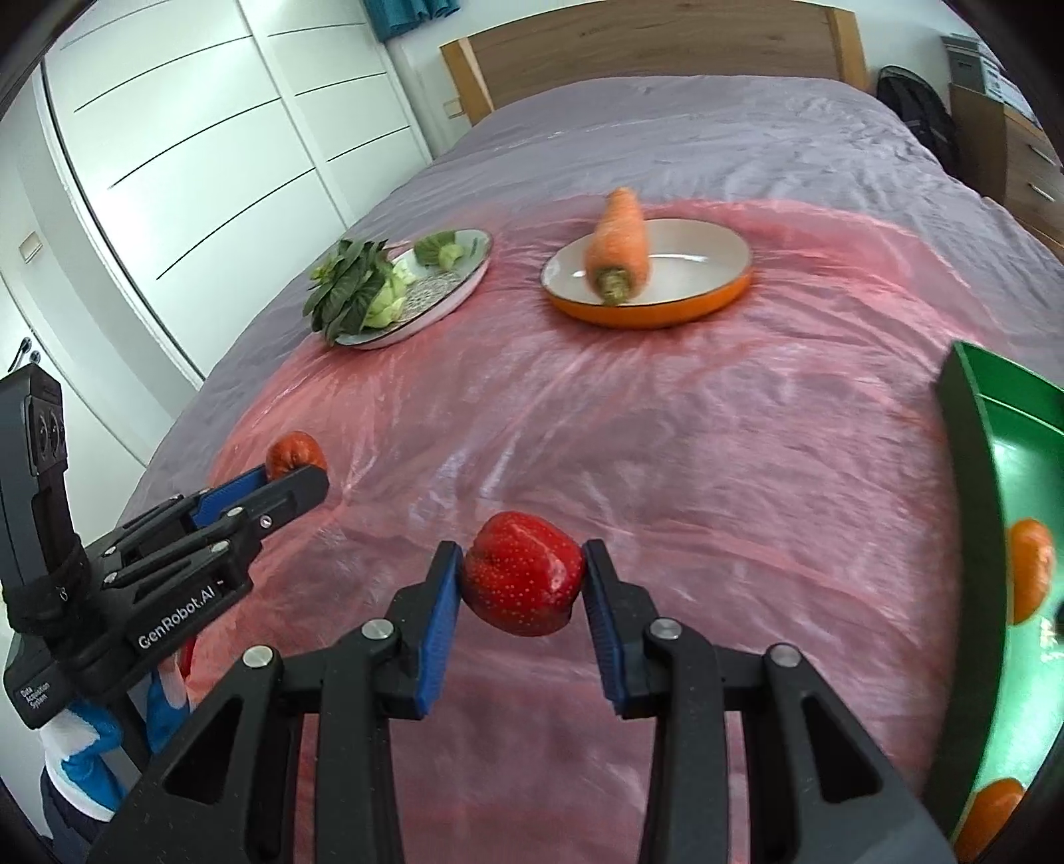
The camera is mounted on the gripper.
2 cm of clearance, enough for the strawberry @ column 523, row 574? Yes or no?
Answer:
no
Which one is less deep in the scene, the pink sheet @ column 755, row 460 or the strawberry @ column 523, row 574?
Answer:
The strawberry sits closer.
